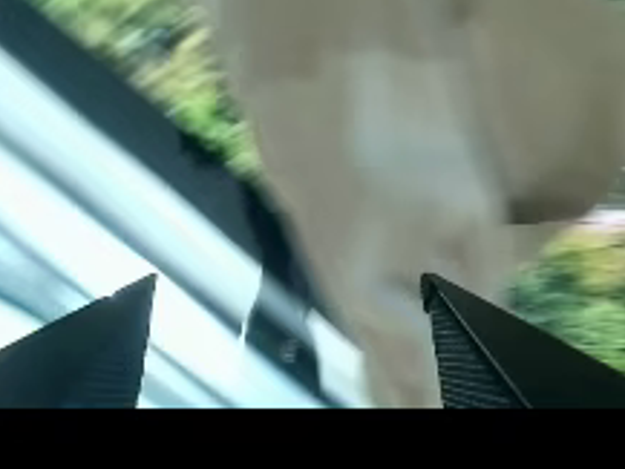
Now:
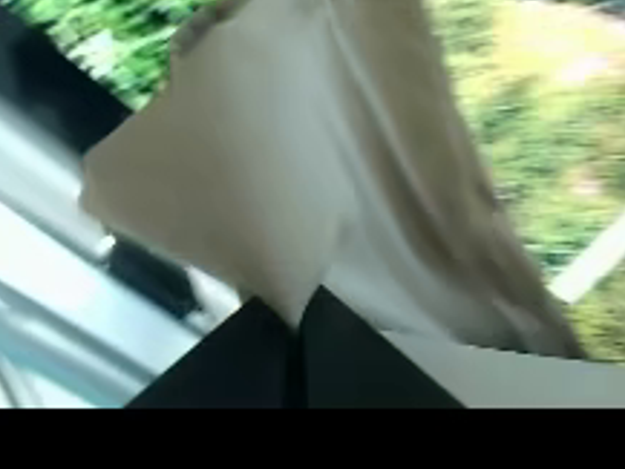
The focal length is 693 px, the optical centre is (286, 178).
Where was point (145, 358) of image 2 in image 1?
[221, 383]
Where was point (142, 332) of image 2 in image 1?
[218, 357]
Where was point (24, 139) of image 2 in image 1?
[120, 170]
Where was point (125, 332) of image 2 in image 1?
[203, 355]
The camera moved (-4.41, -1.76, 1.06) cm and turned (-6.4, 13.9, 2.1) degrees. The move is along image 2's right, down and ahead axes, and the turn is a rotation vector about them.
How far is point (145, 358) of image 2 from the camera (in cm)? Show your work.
In image 1: (221, 383)
Lens distortion: small
Corrected for the turn = (221, 383) rotated by (6.4, -13.9, -2.1) degrees = (55, 315)
Shift in x = 55 - 145 = -90 px
Pixels from centre = 55 - 286 = -231 px
Depth = (focal length * move right - pixels from centre * move ahead) / shift = (693 * (-4.41) - (-231) * 1.06) / (-90) = (-3056.13 - (-244.86)) / (-90) = -2811.27 / (-90) = 31.2 cm
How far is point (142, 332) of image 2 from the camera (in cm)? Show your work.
In image 1: (218, 357)
Lens distortion: small
Corrected for the turn = (218, 357) rotated by (6.4, -13.9, -2.1) degrees = (50, 289)
Shift in x = 50 - 142 = -92 px
Pixels from centre = 50 - 286 = -236 px
Depth = (focal length * move right - pixels from centre * move ahead) / shift = (693 * (-4.41) - (-236) * 1.06) / (-92) = (-3056.13 - (-250.16)) / (-92) = -2805.97 / (-92) = 30.5 cm
